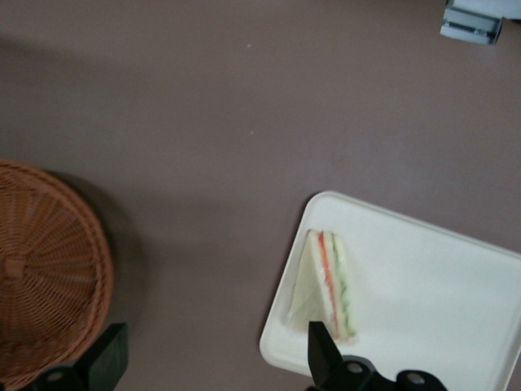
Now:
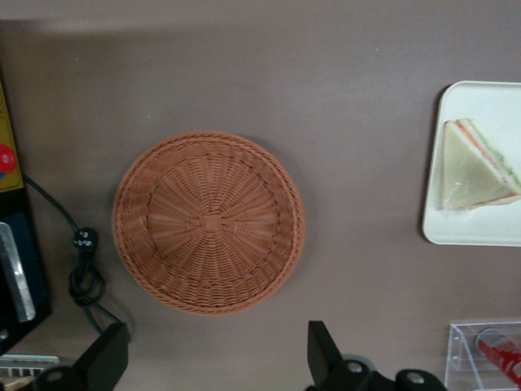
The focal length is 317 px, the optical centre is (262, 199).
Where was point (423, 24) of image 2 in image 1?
[305, 122]
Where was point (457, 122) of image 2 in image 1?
[319, 234]
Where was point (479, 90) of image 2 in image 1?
[350, 205]
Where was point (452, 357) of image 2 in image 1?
out of view
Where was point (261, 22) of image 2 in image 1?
[135, 68]
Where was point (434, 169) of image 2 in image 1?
[286, 277]
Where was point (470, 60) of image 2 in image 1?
[347, 173]
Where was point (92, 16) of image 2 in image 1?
out of view
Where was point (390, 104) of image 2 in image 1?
[253, 193]
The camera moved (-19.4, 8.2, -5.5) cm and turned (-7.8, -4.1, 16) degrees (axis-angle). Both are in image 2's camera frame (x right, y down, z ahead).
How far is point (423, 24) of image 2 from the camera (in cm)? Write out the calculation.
Same point in image 1: (305, 122)
Lens distortion: small
Corrected for the turn = (305, 122) rotated by (7.8, 4.1, -16) degrees = (300, 61)
Disparity in x = 300 - 423 = -123 px
Pixels from centre = 300 - 262 = 38 px
Depth = (focal length * move right - pixels from centre * move ahead) / disparity = (317 * (-19.4) - 38 * (-5.5)) / (-123) = (-6149.8 - (-209)) / (-123) = -5940.8 / (-123) = 48.3 cm
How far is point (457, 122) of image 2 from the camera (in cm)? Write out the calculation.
Same point in image 1: (319, 234)
Lens distortion: small
Corrected for the turn = (319, 234) rotated by (7.8, 4.1, -16) degrees = (344, 171)
Disparity in x = 344 - 457 = -113 px
Pixels from centre = 344 - 262 = 82 px
Depth = (focal length * move right - pixels from centre * move ahead) / disparity = (317 * (-19.4) - 82 * (-5.5)) / (-113) = (-6149.8 - (-451)) / (-113) = -5698.8 / (-113) = 50.4 cm
